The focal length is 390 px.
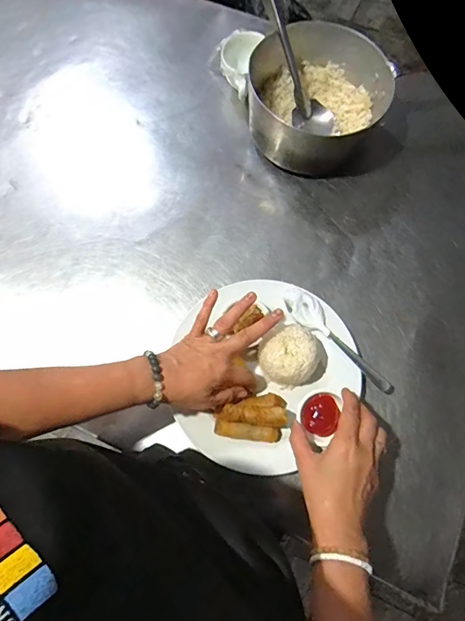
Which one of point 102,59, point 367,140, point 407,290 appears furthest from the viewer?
point 102,59

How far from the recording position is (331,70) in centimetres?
65.6

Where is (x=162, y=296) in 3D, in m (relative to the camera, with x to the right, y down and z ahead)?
(-0.107, -0.021, 0.598)

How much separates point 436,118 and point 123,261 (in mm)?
576

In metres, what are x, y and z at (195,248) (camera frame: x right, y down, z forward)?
(-0.058, -0.098, 0.619)

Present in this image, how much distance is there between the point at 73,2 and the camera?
78.4 cm

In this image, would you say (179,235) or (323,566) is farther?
(179,235)

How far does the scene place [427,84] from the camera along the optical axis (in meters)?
0.684

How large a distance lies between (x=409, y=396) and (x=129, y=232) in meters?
0.481

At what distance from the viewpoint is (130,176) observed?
650 mm

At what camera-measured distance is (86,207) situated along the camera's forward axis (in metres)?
0.632

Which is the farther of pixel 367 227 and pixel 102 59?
pixel 102 59

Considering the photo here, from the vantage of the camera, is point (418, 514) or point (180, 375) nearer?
point (180, 375)

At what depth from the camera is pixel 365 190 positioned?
0.635 meters

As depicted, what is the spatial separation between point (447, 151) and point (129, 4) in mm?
675

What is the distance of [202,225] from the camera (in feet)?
2.055

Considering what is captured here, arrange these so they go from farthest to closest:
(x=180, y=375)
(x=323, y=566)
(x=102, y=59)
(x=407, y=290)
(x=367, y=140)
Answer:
1. (x=102, y=59)
2. (x=367, y=140)
3. (x=407, y=290)
4. (x=180, y=375)
5. (x=323, y=566)

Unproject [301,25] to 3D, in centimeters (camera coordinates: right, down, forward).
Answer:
(10.8, -44.5, 61.3)

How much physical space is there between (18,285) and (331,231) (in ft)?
1.601

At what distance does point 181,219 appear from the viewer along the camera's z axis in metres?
0.628

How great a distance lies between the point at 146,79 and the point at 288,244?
41.1cm

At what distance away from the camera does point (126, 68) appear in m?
0.719

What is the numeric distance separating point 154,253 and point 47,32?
1.642ft
